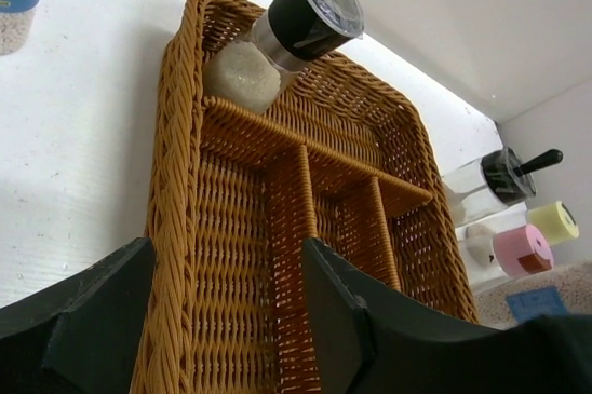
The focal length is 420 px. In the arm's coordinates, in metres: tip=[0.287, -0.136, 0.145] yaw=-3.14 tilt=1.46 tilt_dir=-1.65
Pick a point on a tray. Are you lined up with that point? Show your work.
Tray: at (335, 166)
Going straight down, the gripper lands at: (99, 326)
Gap right in the image ≈ 0.155 m
Gap up in the image ≈ 0.145 m
Image right, in the arm's axes = (cos(yaw), sin(yaw)) = (cos(-3.14), sin(-3.14)) = (-1.000, -0.002)
Image up, in the arm's axes = (-sin(yaw), cos(yaw)) = (0.002, -1.000)
Move = gap right * image right + gap up * image up = 0.155 * (-1.000, -0.002) + 0.145 * (0.002, -1.000) = (-0.155, -0.145) m
Goal = tip + move = (0.287, -0.136) + (-0.155, -0.145) = (0.132, -0.281) m
Length of the move = sqrt((-0.155)^2 + (-0.145)^2) = 0.212 m
Lined up (within 0.02 m)? 0.212 >= 0.02, so no
